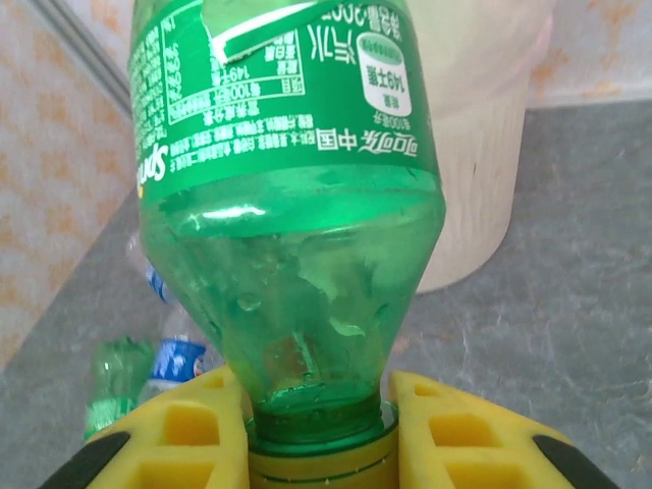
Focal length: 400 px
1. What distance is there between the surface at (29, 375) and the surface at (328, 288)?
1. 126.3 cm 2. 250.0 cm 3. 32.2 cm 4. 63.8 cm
4.
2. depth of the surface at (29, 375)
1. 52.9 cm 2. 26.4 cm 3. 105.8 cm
1.
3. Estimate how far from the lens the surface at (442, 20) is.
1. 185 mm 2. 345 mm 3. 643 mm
1.
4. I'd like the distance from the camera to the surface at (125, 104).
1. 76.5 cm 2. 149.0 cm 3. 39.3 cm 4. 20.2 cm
1.
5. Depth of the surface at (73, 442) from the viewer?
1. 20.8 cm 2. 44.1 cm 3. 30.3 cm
2.
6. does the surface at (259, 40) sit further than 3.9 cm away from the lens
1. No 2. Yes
2.
